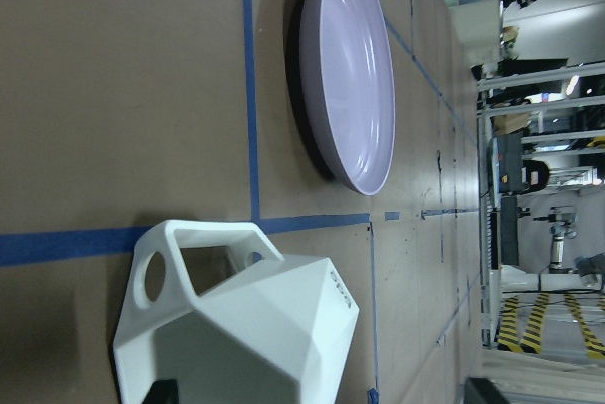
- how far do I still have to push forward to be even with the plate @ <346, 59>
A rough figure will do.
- ~28cm
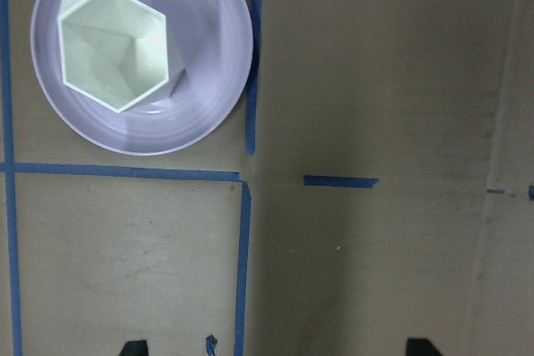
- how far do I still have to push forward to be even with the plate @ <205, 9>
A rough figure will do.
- ~25cm
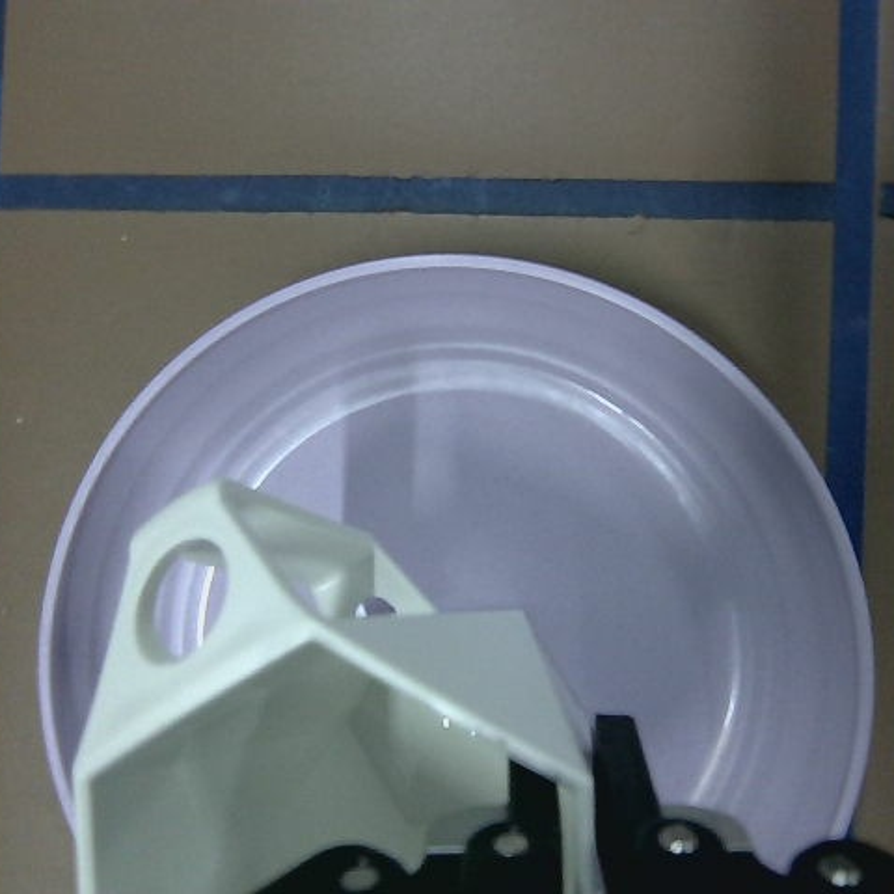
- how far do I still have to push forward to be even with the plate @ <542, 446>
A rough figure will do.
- ~7cm
